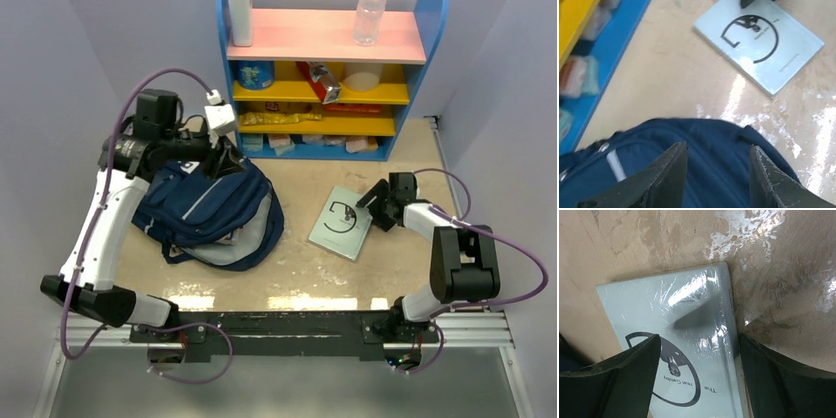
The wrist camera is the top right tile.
**Question:** Is the bag at column 677, row 177 less than 2.2 centimetres from the gripper's fingertips? Yes or no?
**Answer:** no

